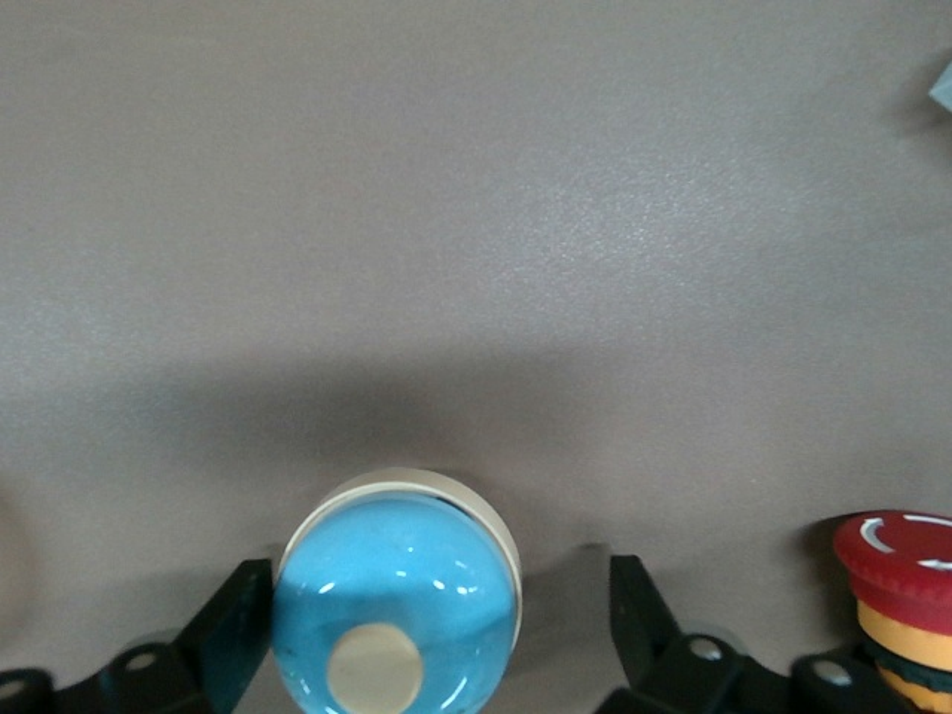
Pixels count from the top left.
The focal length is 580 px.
Q1. If a cloth is pulled across the picture starting from the right edge, which gets covered first: the bell at (397, 597) or the red push button at (900, 588)?
A1. The red push button.

Q2. If a sideways scanning beam hits the red push button at (900, 588) after the bell at (397, 597), is it travelling toward the right or left?
A2. Right.

